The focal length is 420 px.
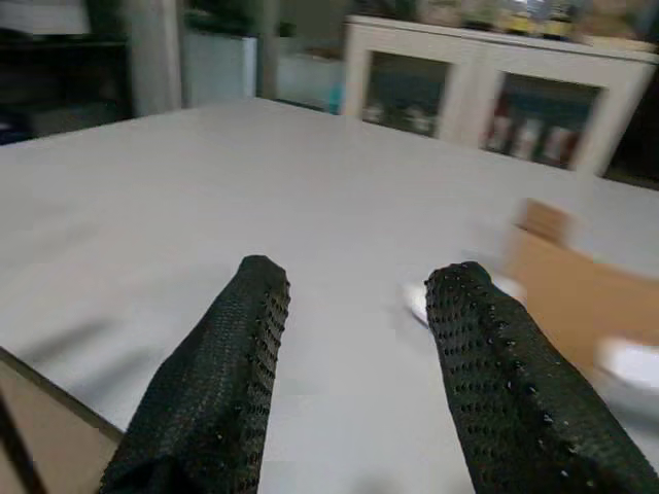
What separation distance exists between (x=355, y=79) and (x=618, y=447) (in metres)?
1.227

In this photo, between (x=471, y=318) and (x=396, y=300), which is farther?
(x=396, y=300)

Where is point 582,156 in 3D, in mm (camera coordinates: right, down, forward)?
(613, -212, 1008)

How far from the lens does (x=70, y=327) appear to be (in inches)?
10.31

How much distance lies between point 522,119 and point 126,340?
43.28 inches

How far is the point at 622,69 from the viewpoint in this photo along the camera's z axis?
2.975 ft

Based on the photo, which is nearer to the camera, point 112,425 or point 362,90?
point 112,425

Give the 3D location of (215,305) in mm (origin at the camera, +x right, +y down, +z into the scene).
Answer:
(-21, 11, 75)

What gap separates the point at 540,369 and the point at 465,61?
1128mm

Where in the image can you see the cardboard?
(560, 272)

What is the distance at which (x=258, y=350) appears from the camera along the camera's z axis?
6.9 cm

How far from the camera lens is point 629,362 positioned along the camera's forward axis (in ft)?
0.697

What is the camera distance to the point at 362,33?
1.123 m

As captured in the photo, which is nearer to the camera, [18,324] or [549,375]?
[549,375]

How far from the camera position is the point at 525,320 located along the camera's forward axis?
73 millimetres

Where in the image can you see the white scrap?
(417, 302)

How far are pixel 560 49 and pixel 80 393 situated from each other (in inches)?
43.55

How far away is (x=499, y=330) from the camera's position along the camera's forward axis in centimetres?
7.0

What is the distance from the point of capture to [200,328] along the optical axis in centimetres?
6.9
